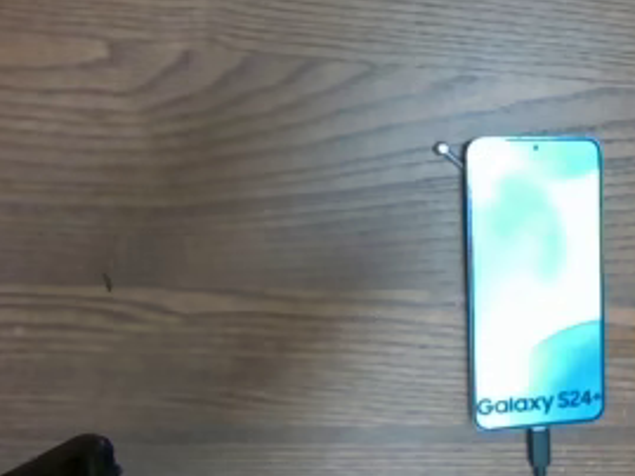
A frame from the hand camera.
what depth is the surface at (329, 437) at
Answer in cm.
41.9 cm

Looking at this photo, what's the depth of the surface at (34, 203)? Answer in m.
0.415 m

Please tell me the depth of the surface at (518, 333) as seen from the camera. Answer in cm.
40.3 cm

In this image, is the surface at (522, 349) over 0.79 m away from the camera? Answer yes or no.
No

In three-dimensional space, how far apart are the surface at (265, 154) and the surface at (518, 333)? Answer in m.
0.163 m

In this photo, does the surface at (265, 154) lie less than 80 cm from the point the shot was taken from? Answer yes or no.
Yes

